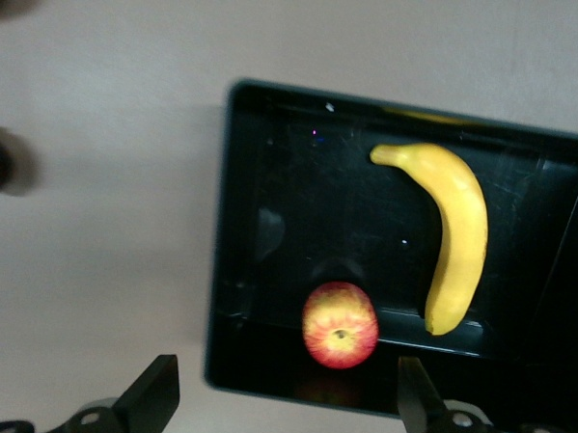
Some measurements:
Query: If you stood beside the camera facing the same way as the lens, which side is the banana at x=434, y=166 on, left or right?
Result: right
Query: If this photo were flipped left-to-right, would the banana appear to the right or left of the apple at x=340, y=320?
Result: left
